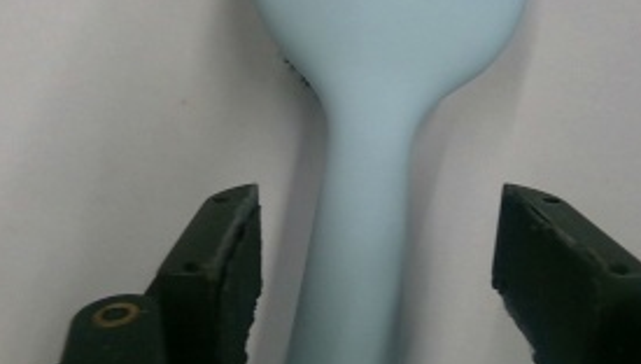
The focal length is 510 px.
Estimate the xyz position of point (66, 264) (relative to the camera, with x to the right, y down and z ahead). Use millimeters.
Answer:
(-71, 23, 144)

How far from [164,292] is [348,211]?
43 mm

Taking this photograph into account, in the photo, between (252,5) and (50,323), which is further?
(252,5)

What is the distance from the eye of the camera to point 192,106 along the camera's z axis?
155 millimetres

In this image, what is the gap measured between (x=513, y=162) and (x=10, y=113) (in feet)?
0.50

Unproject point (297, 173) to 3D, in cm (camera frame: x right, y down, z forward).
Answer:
(-0.7, -0.2, 15.0)

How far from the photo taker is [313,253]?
11.2cm

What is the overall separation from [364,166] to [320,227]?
0.057 feet

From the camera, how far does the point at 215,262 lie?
7.4 cm

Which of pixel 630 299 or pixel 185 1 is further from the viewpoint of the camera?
pixel 185 1

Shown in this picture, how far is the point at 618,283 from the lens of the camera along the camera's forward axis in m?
0.07

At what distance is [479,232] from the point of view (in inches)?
5.79

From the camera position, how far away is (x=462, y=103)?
15.6 centimetres

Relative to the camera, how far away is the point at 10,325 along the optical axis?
0.459 ft

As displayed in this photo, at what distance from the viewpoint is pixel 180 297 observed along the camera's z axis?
0.07 meters

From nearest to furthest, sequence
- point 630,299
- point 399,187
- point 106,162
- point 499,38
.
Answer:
point 630,299
point 399,187
point 499,38
point 106,162

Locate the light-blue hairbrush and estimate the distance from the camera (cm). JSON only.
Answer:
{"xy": [390, 61], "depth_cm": 12.3}

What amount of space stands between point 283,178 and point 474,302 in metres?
0.07
